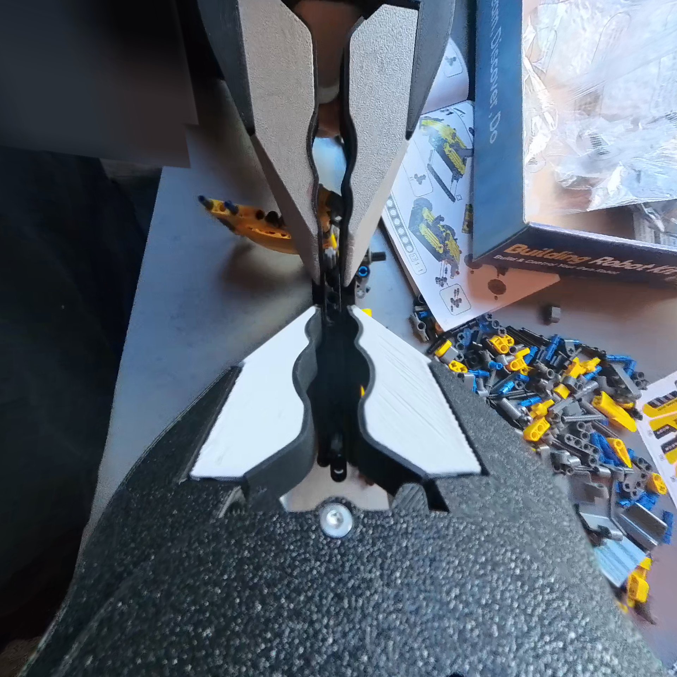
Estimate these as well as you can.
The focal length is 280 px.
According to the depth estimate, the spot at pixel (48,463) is 15 cm from the camera.
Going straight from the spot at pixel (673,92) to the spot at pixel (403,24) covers 29 cm.
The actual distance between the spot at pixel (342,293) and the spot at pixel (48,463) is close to 18 cm.
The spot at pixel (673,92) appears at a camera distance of 23 cm.
